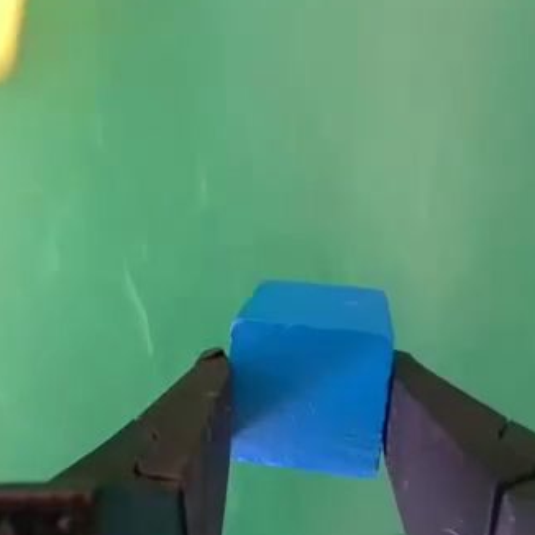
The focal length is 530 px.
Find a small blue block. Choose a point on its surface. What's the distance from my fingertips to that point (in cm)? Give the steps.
Where the fingertips would meet: at (306, 375), depth ≈ 11.0 cm
Small blue block: at (312, 340), depth ≈ 9.3 cm
Ahead = object depth − fingertip depth = 9.3 − 11.0 = -1.7 cm
Right of the fingertips ≈ -0.1 cm
Down from the fingertips ≈ -0.9 cm
Distance = √(ahead² + right² + down²) = √((-1.7)² + (-0.1)² + (-0.9)²) = 1.9 cm
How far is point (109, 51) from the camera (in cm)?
24.9
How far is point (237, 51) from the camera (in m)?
0.24
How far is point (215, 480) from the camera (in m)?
0.08
